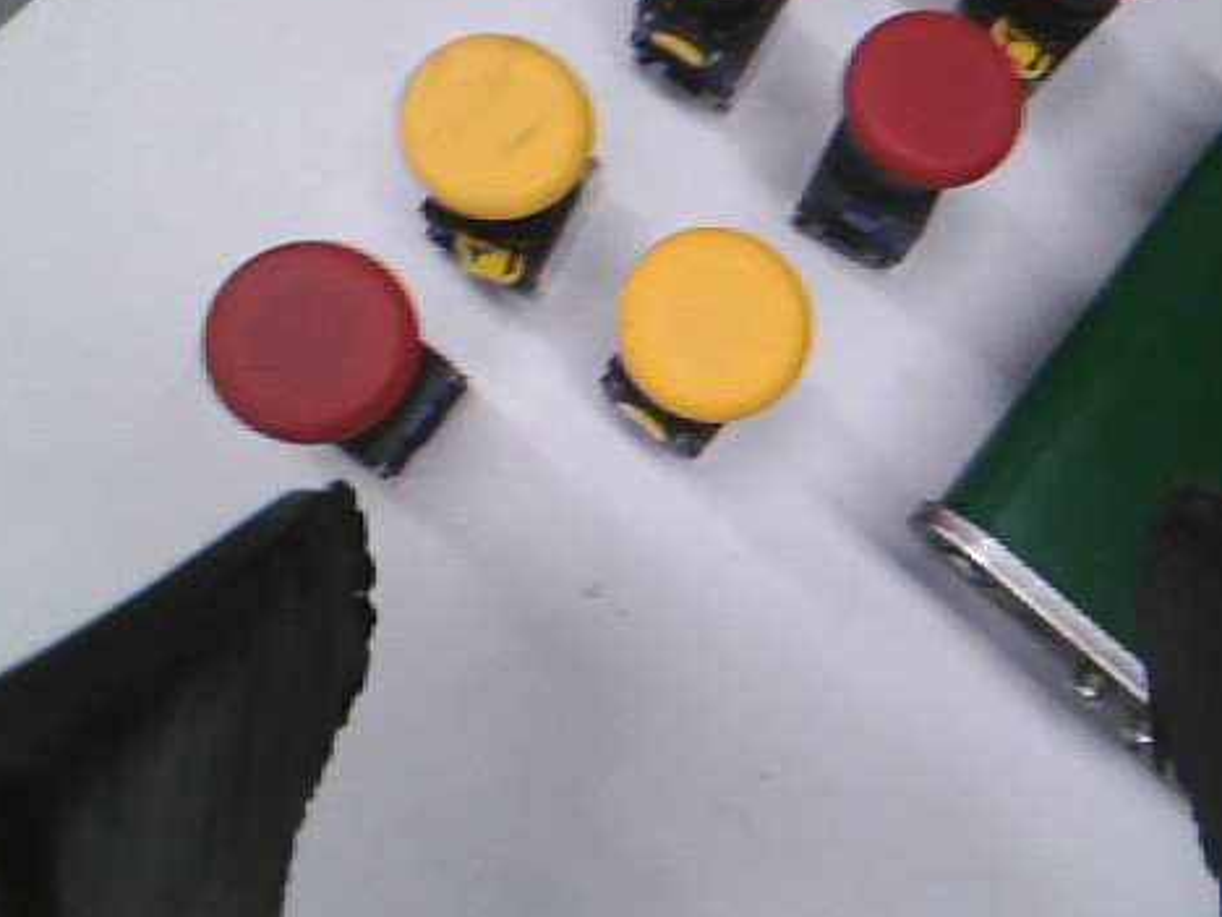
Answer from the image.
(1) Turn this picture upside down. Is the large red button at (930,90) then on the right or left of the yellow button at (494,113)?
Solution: Left
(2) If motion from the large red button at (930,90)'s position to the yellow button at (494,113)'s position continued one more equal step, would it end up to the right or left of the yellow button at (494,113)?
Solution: Left
